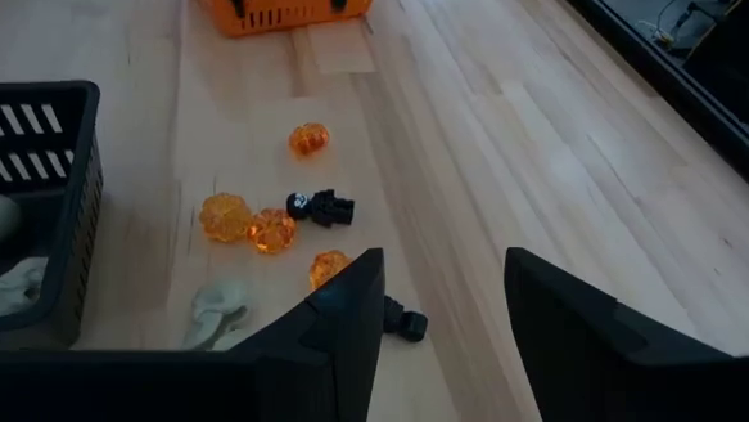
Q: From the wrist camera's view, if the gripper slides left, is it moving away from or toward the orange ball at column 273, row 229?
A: toward
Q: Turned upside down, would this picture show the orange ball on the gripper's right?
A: yes
